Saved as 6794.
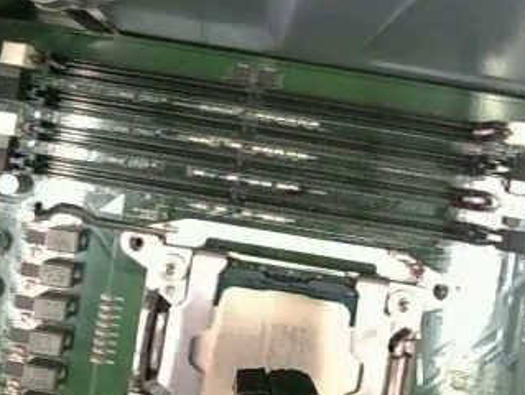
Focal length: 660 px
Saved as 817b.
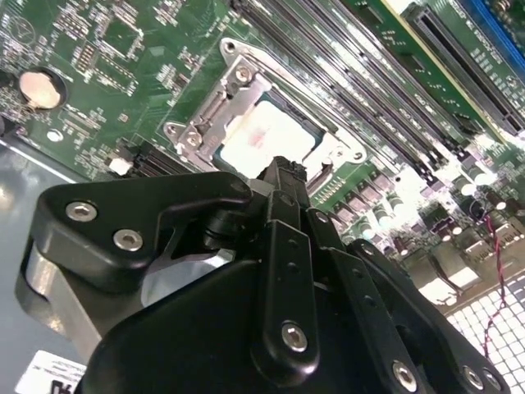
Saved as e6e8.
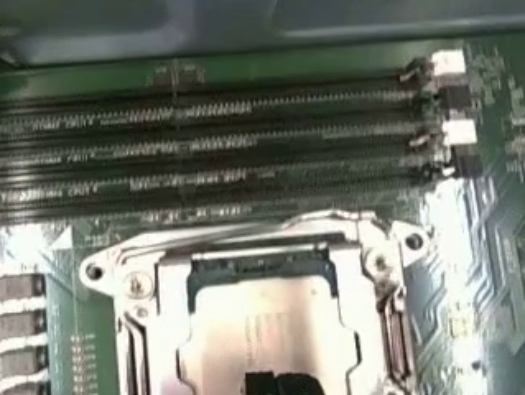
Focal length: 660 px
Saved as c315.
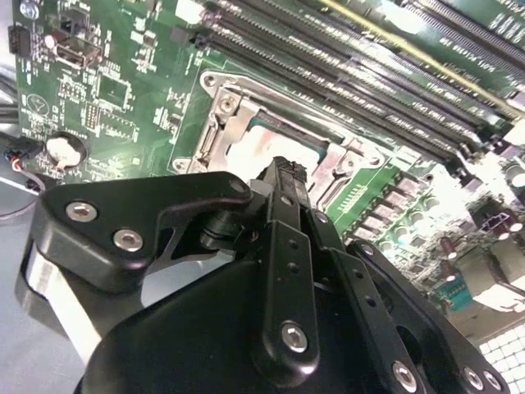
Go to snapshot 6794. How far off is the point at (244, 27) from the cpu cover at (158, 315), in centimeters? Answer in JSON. {"value_cm": 8.9}
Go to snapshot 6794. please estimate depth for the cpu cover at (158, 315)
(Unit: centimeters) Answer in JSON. {"value_cm": 19.7}
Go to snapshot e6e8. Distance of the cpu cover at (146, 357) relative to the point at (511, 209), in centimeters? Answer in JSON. {"value_cm": 11.7}
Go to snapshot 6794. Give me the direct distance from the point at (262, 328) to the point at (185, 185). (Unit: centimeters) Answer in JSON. {"value_cm": 4.9}
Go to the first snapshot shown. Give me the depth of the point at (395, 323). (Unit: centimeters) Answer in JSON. {"value_cm": 20.1}
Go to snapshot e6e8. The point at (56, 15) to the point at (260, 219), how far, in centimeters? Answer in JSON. {"value_cm": 8.2}
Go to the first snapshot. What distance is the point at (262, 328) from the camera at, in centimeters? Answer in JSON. {"value_cm": 19.6}
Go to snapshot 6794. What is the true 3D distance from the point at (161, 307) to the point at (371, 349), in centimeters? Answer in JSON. {"value_cm": 6.3}
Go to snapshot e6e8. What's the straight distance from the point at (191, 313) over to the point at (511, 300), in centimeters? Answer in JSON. {"value_cm": 9.5}
